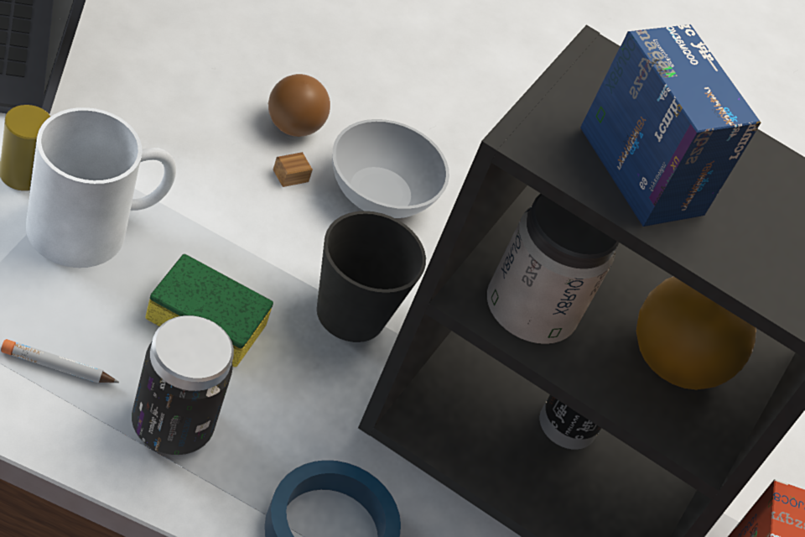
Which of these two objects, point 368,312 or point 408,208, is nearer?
point 368,312

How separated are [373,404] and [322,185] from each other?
0.871ft

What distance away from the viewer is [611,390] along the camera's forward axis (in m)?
1.13

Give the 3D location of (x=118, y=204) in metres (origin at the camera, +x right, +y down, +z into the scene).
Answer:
(-0.225, -0.051, 1.255)

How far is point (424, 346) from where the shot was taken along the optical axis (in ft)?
4.10

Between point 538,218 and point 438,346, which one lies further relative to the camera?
point 438,346

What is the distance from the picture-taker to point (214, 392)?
115.2 centimetres

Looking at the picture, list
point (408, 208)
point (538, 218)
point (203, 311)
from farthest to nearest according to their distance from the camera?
point (408, 208) → point (203, 311) → point (538, 218)

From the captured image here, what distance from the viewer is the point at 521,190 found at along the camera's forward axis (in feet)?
4.05

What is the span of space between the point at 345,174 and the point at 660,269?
335 mm

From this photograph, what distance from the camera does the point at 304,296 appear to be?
133.9 centimetres

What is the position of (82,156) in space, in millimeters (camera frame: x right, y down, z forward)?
(-263, -92, 1307)

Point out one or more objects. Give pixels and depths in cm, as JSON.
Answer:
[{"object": "cylinder", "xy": [20, 145], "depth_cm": 129.0}, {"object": "jar", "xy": [549, 273], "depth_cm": 108.0}]

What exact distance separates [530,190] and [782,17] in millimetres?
669

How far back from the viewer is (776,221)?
104.8cm

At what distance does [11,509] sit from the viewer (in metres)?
1.82

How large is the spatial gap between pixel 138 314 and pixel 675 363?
1.445ft

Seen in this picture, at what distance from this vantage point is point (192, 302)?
1262 millimetres
